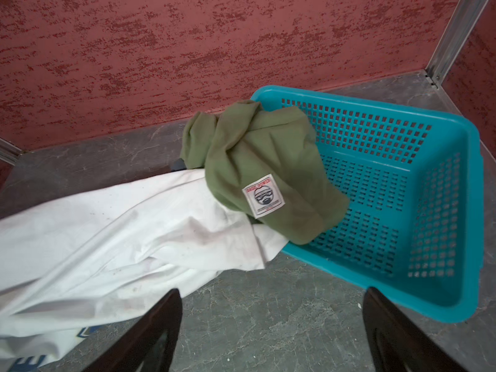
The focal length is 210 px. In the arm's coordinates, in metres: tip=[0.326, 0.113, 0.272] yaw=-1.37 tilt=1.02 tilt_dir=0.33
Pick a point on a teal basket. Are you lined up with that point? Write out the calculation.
Teal basket: pixel (473, 210)
Going straight down, the gripper lands at: (303, 311)
Offset right in the image ≈ 0.203 m
Offset up in the image ≈ 0.087 m
Image right, in the arm's axes = (cos(yaw), sin(yaw)) = (cos(-1.37), sin(-1.37)) = (0.199, -0.980)
Image up, in the arm's axes = (-sin(yaw), cos(yaw)) = (0.980, 0.199)
Move = offset right * image right + offset up * image up = 0.203 * (0.199, -0.980) + 0.087 * (0.980, 0.199) = (0.126, -0.182) m
Target = tip + move = (0.326, 0.113) + (0.126, -0.182) = (0.452, -0.069) m
Length of the move = sqrt(0.126^2 + (-0.182)^2) = 0.221 m
Lined up (within 0.02 m)? 0.221 >= 0.02, so no
